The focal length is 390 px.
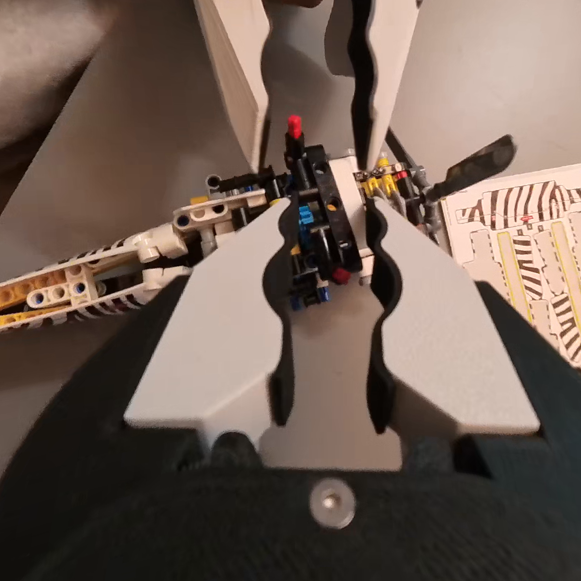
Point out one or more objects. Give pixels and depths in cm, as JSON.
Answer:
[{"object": "black-and-white lego sub-assembly", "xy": [325, 206], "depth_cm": 14.6}]

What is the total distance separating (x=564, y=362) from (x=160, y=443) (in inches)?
2.84

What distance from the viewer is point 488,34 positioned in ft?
0.709

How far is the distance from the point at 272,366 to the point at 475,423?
0.118 feet

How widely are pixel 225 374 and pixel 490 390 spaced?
4.7cm

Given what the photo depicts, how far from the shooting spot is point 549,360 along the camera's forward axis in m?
0.071

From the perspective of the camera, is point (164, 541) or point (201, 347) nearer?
point (164, 541)

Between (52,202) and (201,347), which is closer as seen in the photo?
(201,347)

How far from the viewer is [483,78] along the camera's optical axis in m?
0.216

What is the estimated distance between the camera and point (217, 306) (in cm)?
8.9

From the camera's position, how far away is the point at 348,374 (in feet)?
0.712

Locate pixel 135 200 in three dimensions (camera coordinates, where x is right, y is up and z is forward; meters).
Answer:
(-0.083, 0.051, 0.219)

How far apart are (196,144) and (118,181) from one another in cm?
4.6

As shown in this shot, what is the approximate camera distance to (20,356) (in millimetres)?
219

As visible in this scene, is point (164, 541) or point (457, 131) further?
point (457, 131)

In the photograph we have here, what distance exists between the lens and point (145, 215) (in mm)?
219

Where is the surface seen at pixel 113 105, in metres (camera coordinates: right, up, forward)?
(-0.099, 0.105, 0.219)

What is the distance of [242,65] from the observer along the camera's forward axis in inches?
4.86
